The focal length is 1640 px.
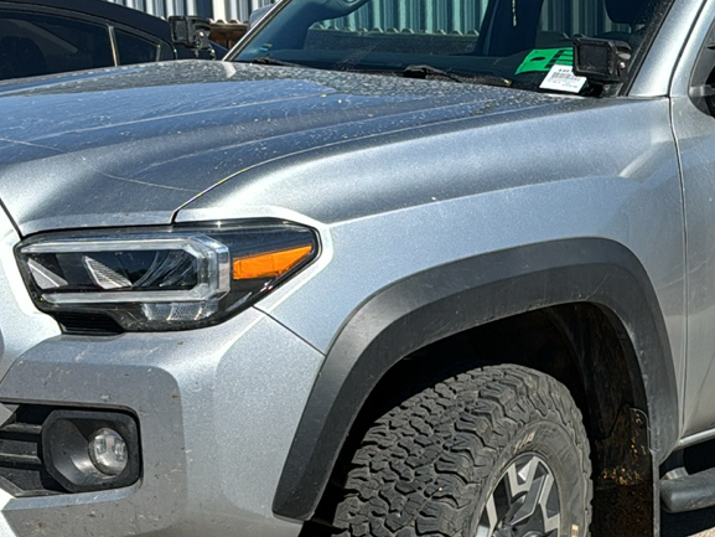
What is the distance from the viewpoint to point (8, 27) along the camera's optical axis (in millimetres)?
6483

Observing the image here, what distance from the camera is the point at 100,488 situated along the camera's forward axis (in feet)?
10.6

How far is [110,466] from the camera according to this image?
3.21 meters

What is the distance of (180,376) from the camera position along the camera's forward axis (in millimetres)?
3102

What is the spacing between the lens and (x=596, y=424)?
3973 mm

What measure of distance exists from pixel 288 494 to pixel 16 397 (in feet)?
1.83

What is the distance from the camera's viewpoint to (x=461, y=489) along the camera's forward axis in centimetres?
341

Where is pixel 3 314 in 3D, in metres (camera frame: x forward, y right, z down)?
(3.27, -0.69, 0.09)

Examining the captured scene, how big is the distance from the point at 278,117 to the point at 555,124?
631 millimetres

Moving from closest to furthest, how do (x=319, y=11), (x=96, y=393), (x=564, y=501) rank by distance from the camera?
(x=96, y=393)
(x=564, y=501)
(x=319, y=11)

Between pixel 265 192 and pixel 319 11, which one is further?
pixel 319 11

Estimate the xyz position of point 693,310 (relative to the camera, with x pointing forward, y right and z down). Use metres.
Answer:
(3.91, 0.81, 0.10)

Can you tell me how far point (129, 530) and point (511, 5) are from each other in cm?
195

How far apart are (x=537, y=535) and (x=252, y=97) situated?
4.14 ft

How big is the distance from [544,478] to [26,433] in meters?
1.16

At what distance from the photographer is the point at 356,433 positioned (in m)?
3.58

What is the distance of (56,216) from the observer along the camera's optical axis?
329 cm

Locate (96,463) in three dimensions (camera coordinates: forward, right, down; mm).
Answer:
(3230, -506, 379)

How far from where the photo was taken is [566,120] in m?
3.75

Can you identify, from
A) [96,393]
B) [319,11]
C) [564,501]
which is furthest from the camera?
[319,11]

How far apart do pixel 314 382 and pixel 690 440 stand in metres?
1.29

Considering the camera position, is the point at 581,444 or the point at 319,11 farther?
the point at 319,11

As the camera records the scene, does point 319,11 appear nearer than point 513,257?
No
